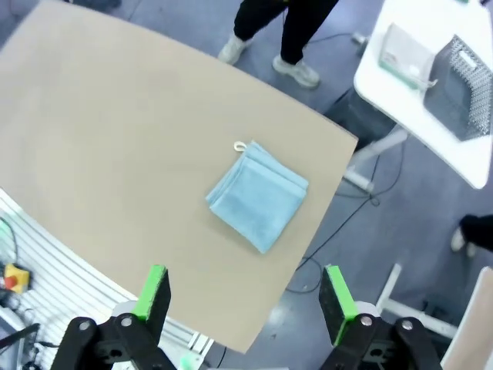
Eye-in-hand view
To pick up the towel seen at (257,196), how wide is it across?
=> around 17.1 centimeters
